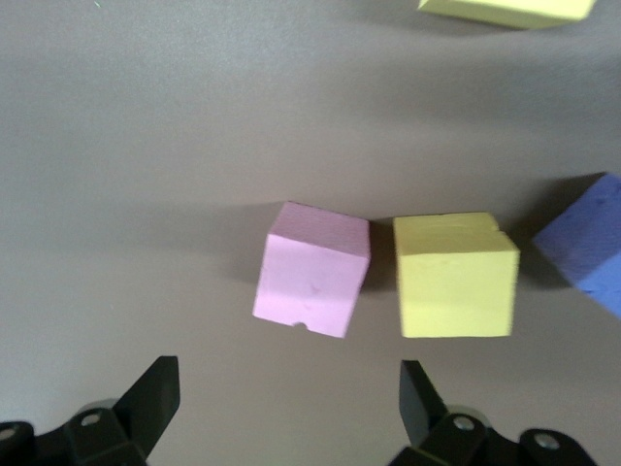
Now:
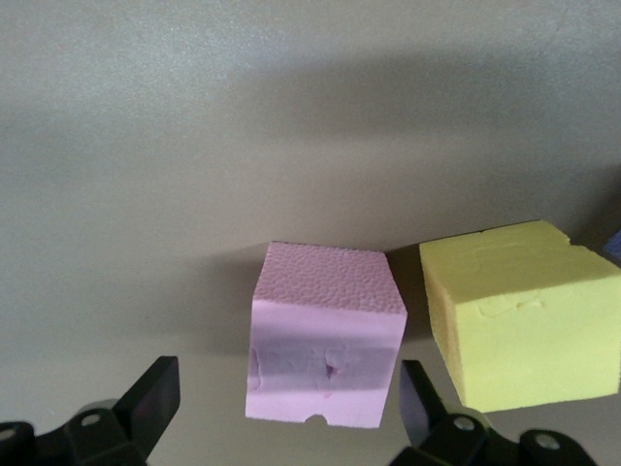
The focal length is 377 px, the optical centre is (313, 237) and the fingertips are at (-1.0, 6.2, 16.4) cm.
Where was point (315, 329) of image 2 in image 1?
[307, 260]
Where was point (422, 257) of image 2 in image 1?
[394, 227]
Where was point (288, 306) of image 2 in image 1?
[291, 241]
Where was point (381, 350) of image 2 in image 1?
[349, 281]
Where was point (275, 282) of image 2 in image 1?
[284, 226]
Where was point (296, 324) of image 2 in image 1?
[294, 254]
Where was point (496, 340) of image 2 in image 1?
[427, 284]
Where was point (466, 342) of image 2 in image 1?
[407, 283]
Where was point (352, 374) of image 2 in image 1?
[328, 295]
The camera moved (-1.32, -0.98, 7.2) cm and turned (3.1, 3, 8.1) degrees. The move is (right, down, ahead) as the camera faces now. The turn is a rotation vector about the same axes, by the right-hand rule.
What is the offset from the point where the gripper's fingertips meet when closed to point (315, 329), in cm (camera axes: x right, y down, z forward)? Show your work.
Match in image 1: (307, 260)
Lens distortion: small
With the camera's turn undone = (307, 260) rotated by (-3.1, -3, -8.1) degrees = (292, 283)
Shift in y = 283 − 329 = -46 px
Pixels from centre = 283 − 237 = 46 px
Depth = (focal length × move down − pixels from centre × move ahead) / shift = (377 × (-0.98) − 46 × 7.2) / (-46) = (-369.46 − 331.2) / (-46) = -700.66 / (-46) = 15.2 cm
Right of the camera = (x − centre x) × depth / focal length = (315 − 313) × 15.2 / 377 = 0.1 cm
Down from the camera = (y − centre y) × depth / focal length = (329 − 237) × 15.2 / 377 = 3.7 cm
Offset = (right, down, depth) − fingertips = (0.1, 3.7, 15.2) − (-1.0, 6.2, 16.4) = (1.1, -2.5, -1.2) cm
Between the fingers? no
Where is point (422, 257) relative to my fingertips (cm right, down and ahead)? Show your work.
Match in image 1: (394, 227)
Lens distortion: small
With the camera's turn undone = (394, 227) rotated by (-3.1, -3, -8.1) degrees = (373, 238)
Shift in x = 373 − 422 = -49 px
Pixels from centre = 373 − 313 = 60 px
Depth = (focal length × move right − pixels from centre × move ahead) / shift = (377 × (-1.32) − 60 × 7.2) / (-49) = (-497.64 − 432) / (-49) = -929.64 / (-49) = 19.0 cm
Right of the camera = (x − centre x) × depth / focal length = (422 − 313) × 19.0 / 377 = 5.5 cm
Down from the camera = (y − centre y) × depth / focal length = (257 − 237) × 19.0 / 377 = 1.0 cm
Offset = (right, down, depth) − fingertips = (5.5, 1.0, 19.0) − (-1.0, 6.2, 16.4) = (6.5, -5.2, 2.6) cm
Between the fingers? no
